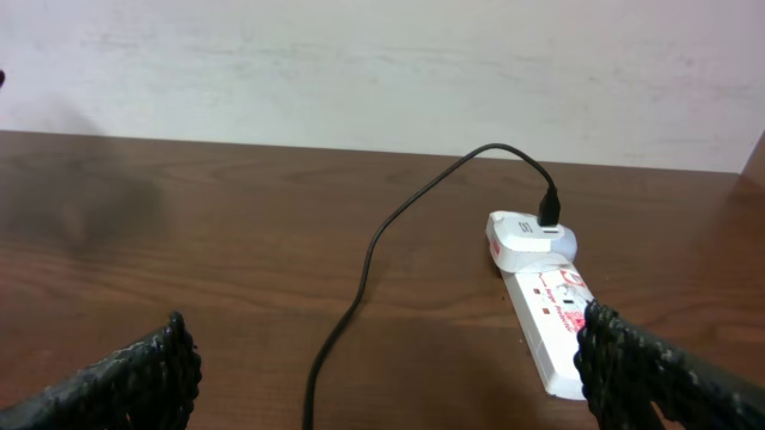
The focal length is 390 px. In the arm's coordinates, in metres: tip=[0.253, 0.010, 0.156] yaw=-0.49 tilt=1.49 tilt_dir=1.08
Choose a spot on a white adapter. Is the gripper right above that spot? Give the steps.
White adapter: pixel (532, 250)
Where the gripper would land: below the picture
Gap right in the picture ≈ 0.134 m
Gap up in the picture ≈ 0.208 m
Picture right, in the arm's axes = (cos(yaw), sin(yaw)) = (cos(-0.49), sin(-0.49)) = (0.882, -0.471)
Picture up, in the arm's axes = (-sin(yaw), cos(yaw)) = (0.471, 0.882)
Move = gap right · picture right + gap up · picture up = 0.134 · (0.882, -0.471) + 0.208 · (0.471, 0.882) = (0.216, 0.120) m
Goal = tip + move = (0.253, 0.010) + (0.216, 0.120) = (0.469, 0.130) m
Distance to move = √(0.216² + 0.120²) = 0.247 m
Lined up (within 0.02 m)? 0.247 ≥ 0.02, so no
